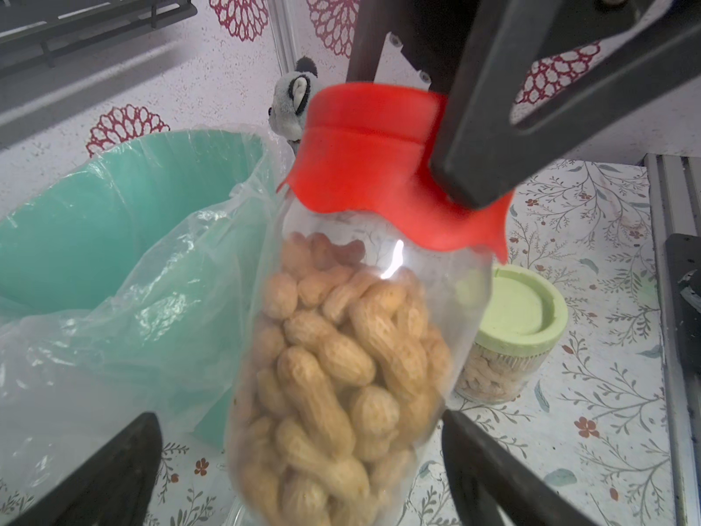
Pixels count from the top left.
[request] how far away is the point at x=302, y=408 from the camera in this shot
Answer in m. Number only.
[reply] 0.082
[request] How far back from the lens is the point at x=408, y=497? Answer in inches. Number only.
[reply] 11.2
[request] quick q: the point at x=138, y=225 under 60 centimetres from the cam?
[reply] Yes
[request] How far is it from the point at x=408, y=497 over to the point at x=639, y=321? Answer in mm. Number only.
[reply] 336
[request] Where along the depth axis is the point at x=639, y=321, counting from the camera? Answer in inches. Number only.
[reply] 15.7
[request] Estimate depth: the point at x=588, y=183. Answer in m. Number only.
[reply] 0.576
